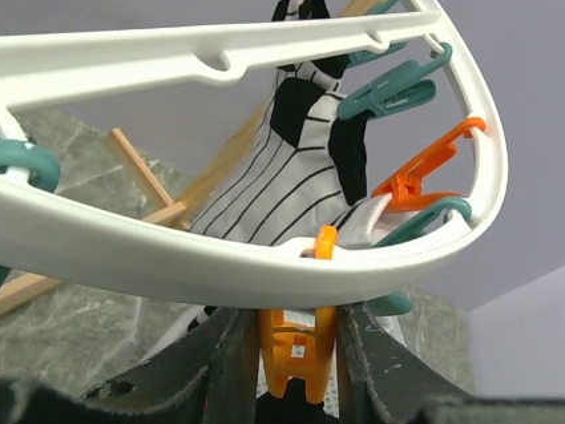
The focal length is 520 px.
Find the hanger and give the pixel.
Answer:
[165,57]

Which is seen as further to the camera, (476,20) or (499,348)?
(499,348)

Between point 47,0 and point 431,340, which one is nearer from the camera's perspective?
point 47,0

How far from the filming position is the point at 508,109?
25.32 inches

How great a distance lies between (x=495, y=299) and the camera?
0.991m

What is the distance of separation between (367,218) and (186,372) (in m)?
0.171

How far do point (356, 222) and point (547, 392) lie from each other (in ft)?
2.500

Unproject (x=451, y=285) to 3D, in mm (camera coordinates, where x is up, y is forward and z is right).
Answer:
(-138, 959, 320)

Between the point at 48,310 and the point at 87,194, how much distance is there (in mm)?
155

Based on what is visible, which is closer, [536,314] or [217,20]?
[217,20]

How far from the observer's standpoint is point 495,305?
98.9 centimetres

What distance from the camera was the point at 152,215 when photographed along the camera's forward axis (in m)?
0.619

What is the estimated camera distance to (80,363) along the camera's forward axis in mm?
528

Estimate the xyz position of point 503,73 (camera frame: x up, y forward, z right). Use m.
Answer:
(0.164, 0.605, 0.262)

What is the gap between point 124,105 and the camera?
670 millimetres

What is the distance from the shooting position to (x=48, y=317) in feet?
1.757

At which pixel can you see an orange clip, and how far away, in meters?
[298,358], 0.151 meters

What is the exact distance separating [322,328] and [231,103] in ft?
1.782

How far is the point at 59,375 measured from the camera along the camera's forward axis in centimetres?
51.1
